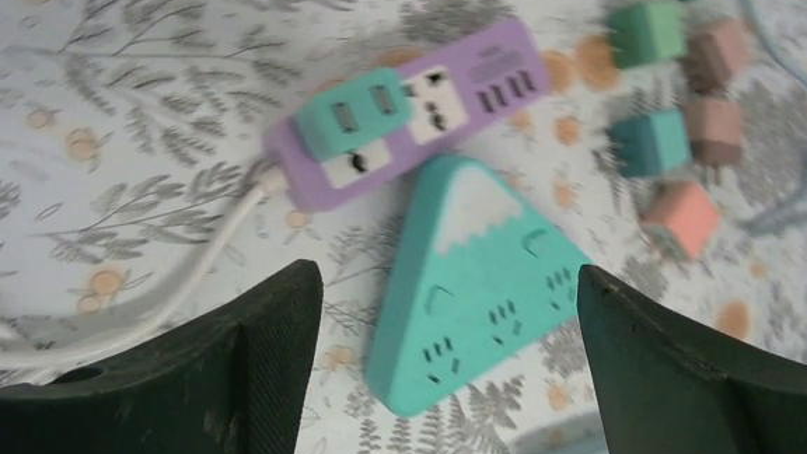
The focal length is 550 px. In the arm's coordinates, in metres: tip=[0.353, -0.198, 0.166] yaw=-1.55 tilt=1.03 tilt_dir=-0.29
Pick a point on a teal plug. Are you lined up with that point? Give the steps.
Teal plug: pixel (366, 108)
Where the gripper would land if lowered vertically: (315, 262)
Offset right in the picture ≈ 0.001 m
Offset up in the picture ≈ 0.064 m
Picture right, in the arm's axes = (cos(yaw), sin(yaw)) = (cos(-1.55), sin(-1.55)) = (0.021, -1.000)
Picture up, in the arm's axes = (-sin(yaw), cos(yaw)) = (1.000, 0.021)
Move = offset right × picture right + offset up × picture up = 0.001 × (0.021, -1.000) + 0.064 × (1.000, 0.021) = (0.064, 0.000) m
New position = tip + move = (0.353, -0.198) + (0.064, 0.000) = (0.417, -0.198) m
Length of the move = √(0.064² + 0.000²) = 0.064 m
Lined up (within 0.02 m)? 0.064 ≥ 0.02, so no
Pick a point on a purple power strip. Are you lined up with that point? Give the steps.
Purple power strip: pixel (463, 87)
Where the gripper would land if lowered vertically: (315, 262)
Offset right in the picture ≈ 0.070 m
Offset up in the picture ≈ 0.095 m
Picture right, in the arm's axes = (cos(yaw), sin(yaw)) = (cos(-1.55), sin(-1.55)) = (0.021, -1.000)
Picture up, in the arm's axes = (-sin(yaw), cos(yaw)) = (1.000, 0.021)
Move = offset right × picture right + offset up × picture up = 0.070 × (0.021, -1.000) + 0.095 × (1.000, 0.021) = (0.096, -0.068) m
New position = tip + move = (0.353, -0.198) + (0.096, -0.068) = (0.449, -0.266) m
Length of the move = √(0.096² + (-0.068)²) = 0.118 m
Lined up (within 0.02 m)? 0.118 ≥ 0.02, so no
